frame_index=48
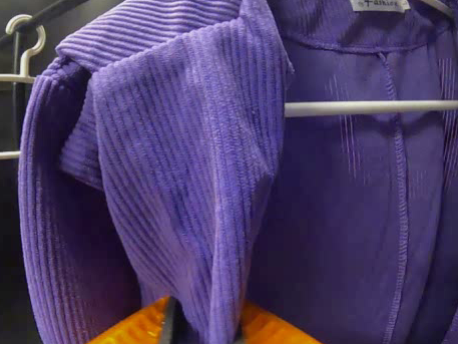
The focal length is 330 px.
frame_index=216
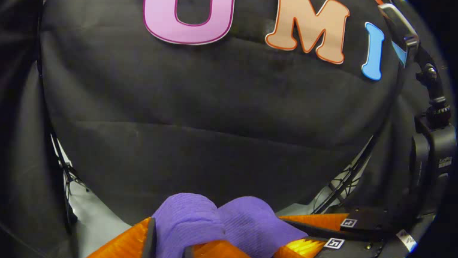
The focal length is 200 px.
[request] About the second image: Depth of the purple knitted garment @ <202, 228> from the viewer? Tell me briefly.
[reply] 0.113m or so.
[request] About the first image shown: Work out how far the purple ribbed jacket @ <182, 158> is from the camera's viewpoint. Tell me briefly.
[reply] It's roughly 0.106m from the lens.
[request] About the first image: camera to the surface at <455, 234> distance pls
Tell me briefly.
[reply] Approximately 0.176m.
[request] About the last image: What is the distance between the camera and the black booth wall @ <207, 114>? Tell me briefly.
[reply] It's about 0.545m away.
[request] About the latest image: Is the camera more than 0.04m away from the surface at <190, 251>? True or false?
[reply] True
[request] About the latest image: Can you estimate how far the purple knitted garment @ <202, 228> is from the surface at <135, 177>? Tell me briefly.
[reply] Somewhere around 0.597m.
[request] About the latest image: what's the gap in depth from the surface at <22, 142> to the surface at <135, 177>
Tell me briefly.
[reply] The surface at <135, 177> is farther by 0.296m.
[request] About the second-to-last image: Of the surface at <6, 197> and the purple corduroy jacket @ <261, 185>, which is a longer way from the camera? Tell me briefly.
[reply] The surface at <6, 197>, by depth.
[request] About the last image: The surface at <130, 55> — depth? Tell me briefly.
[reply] The surface at <130, 55> sits about 0.424m away.
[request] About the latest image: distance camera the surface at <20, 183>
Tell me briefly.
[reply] Estimated at 0.285m.
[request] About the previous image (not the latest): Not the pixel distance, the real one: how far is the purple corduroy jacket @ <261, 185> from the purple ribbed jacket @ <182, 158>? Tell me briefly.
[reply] About 0.028m, straight-line.
